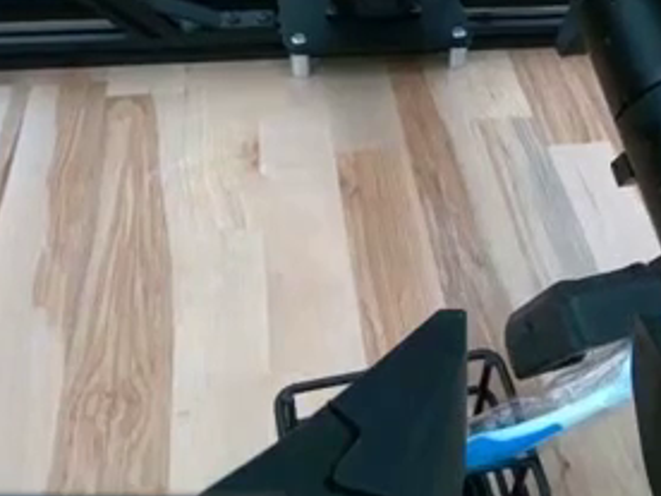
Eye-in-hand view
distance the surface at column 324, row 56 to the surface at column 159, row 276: 0.19 meters
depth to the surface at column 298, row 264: 0.41 meters
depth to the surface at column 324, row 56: 0.51 meters
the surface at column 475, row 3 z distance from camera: 0.55 meters
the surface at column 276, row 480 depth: 0.06 meters
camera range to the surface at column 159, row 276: 0.41 meters
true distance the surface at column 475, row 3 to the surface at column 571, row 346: 0.40 meters
